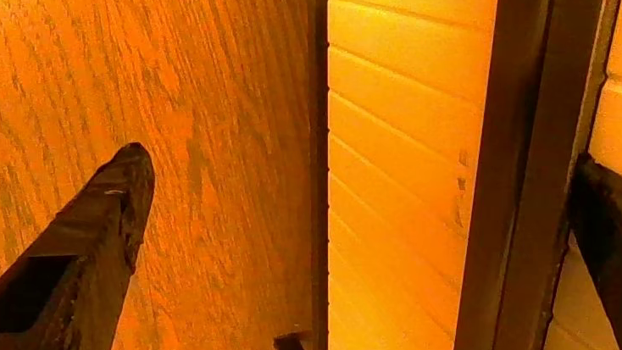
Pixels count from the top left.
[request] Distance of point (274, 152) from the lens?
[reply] Point (274, 152) sits about 15.7 inches away.
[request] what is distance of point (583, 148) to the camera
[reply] I'd say 4.8 inches.
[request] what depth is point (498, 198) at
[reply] Estimated at 5.4 inches.
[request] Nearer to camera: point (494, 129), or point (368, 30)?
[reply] That would be point (494, 129).
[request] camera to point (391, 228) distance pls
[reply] Somewhere near 8.8 inches.
